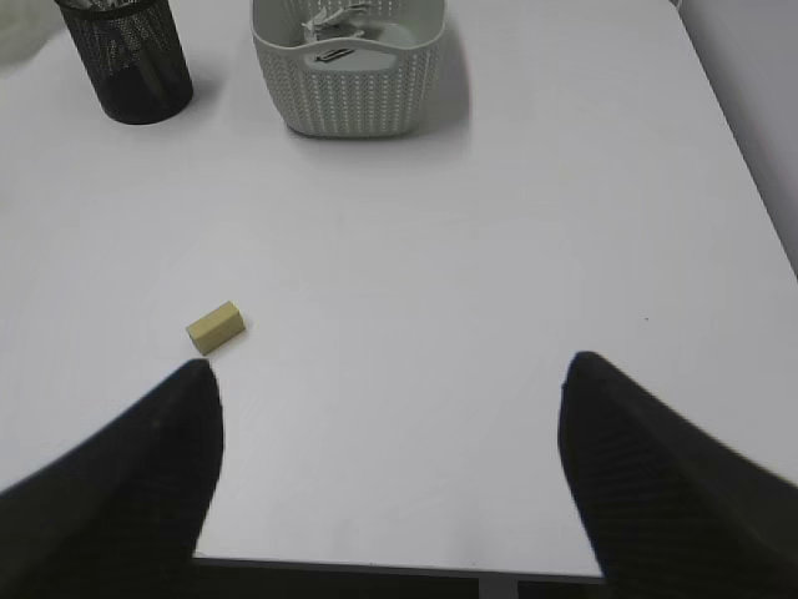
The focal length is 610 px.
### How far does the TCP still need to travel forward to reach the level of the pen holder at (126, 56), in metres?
~0.403 m

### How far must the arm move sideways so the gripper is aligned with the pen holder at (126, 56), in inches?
left: 7.8 in

